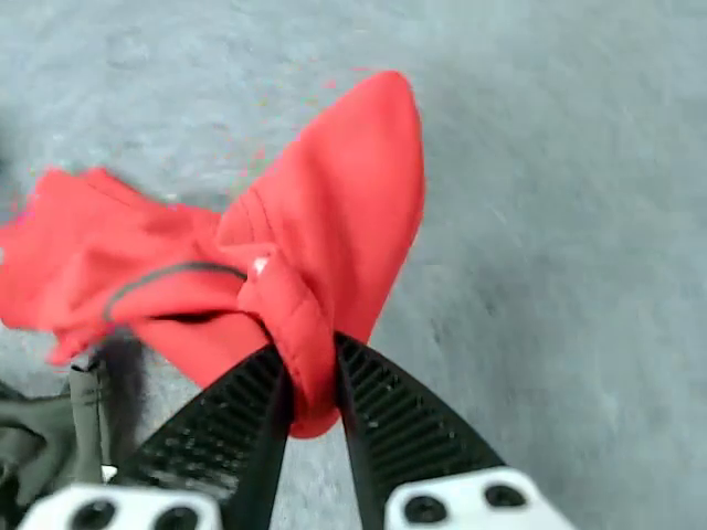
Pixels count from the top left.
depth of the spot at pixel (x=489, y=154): 32.4 centimetres
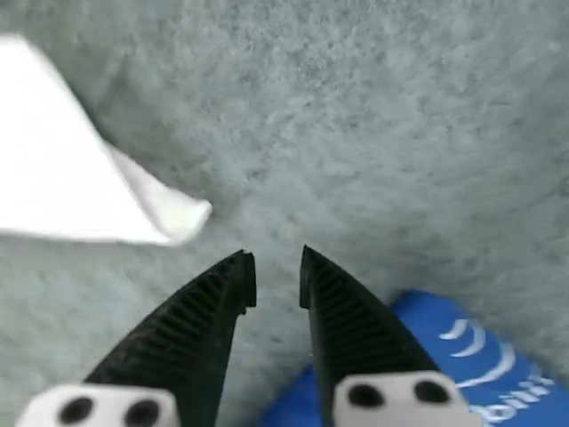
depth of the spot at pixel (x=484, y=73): 15.5 centimetres
